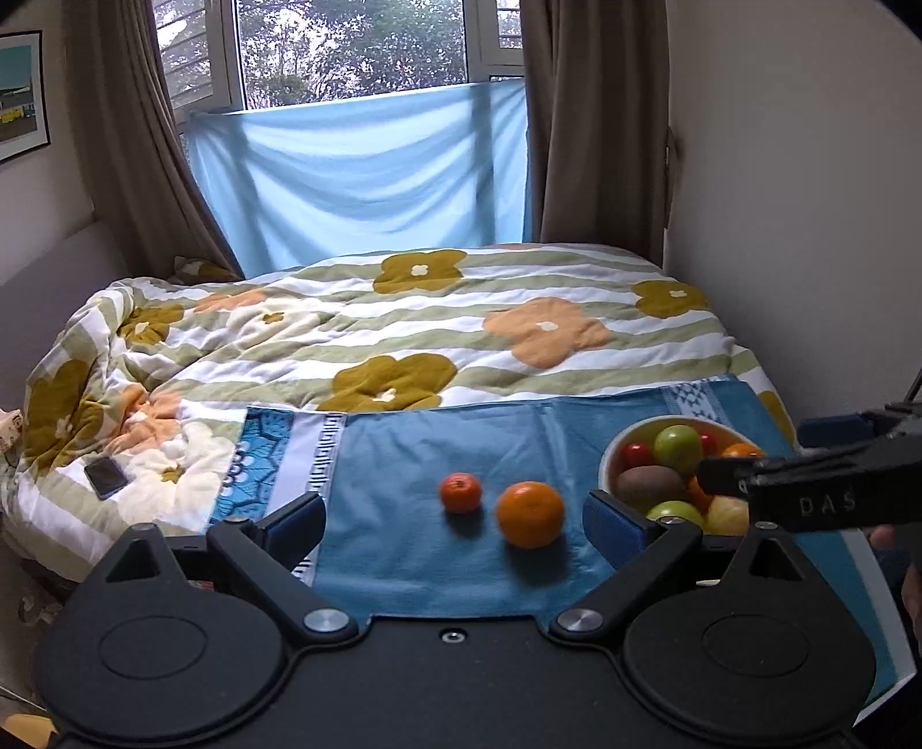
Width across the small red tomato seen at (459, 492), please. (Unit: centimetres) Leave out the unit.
4
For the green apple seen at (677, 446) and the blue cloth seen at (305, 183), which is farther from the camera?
blue cloth
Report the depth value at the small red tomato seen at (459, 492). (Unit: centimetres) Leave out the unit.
37
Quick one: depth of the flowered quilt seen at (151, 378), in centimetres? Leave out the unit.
91
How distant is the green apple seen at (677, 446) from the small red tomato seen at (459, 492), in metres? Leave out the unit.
0.21
